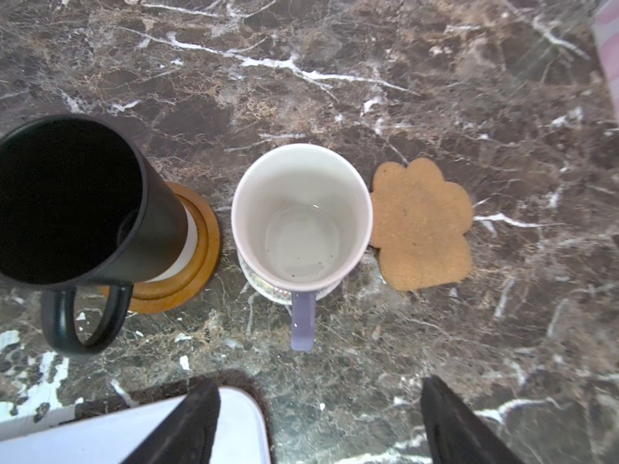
Looking down the gripper's axis, the fingertips are behind the tan flower coaster at (423, 208) by 18.7 centimeters.
Lining my fingers up with the handle at (303, 299) takes a sideways move of 0.7 centimeters left.
The handle at (303, 299) lies ahead of the gripper tips, along the gripper axis, by 6.8 centimeters.
Laterally, the tan flower coaster at (423, 208) lies away from the gripper tips by 10.6 centimeters right.
